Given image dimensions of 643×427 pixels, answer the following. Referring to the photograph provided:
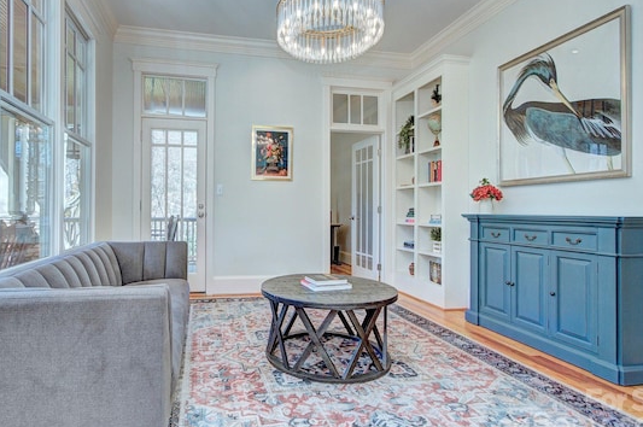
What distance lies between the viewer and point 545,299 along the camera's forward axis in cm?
291

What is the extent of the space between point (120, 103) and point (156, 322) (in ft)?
12.7

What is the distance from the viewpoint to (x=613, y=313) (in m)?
2.42

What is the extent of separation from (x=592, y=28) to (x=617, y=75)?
1.38 feet

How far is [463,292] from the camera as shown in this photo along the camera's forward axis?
13.8 feet

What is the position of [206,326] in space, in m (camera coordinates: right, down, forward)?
(-0.93, 0.92, 3.48)

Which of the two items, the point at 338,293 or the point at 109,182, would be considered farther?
the point at 109,182

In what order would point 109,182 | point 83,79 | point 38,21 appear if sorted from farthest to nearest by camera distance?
1. point 109,182
2. point 83,79
3. point 38,21

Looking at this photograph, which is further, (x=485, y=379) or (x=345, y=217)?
(x=345, y=217)

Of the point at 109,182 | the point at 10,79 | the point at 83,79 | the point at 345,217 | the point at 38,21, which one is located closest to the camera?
the point at 10,79

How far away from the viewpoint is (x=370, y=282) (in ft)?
9.59

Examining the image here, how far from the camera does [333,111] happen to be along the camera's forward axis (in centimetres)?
529

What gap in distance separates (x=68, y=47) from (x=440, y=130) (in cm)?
339

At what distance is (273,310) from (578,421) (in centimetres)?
167

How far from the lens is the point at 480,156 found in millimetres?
4035

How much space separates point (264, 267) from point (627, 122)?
3.69 meters

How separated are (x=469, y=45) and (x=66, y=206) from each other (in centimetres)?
392

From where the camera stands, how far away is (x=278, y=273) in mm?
5027

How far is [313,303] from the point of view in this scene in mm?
2341

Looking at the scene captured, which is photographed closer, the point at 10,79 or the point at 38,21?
the point at 10,79

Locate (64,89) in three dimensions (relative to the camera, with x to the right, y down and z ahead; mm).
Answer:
(-1864, -898, 3067)

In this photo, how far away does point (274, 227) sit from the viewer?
5002 millimetres

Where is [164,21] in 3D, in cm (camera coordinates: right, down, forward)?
(-162, -199, 435)
